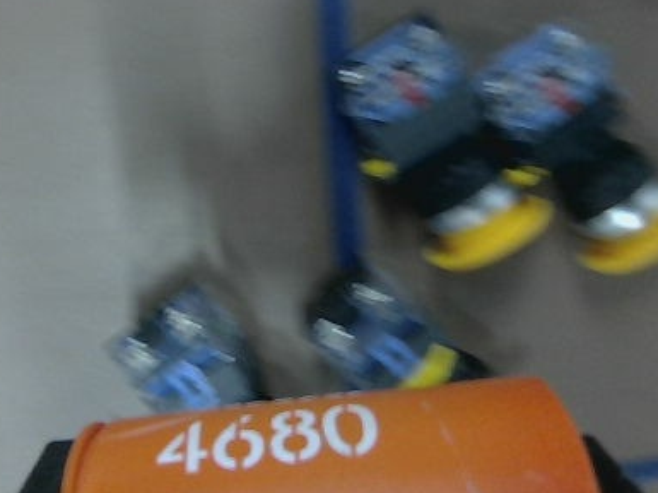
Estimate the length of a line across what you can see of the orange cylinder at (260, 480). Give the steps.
Actual size: about 7.6 cm
Edge pixels: (65, 480), (595, 480)
Apparent size = 595 - 65 = 530 px
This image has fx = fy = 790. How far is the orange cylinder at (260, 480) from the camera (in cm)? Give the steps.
Distance from the camera = focal length * actual size / apparent size = 790 * 7.6 / 530 = 11.3 cm
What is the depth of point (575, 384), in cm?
31.1
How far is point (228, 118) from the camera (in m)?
0.29
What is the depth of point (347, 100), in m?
0.27
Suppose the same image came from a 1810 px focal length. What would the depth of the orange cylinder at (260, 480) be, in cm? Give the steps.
Distance from the camera = focal length * actual size / apparent size = 1810 * 7.6 / 530 = 26.0 cm
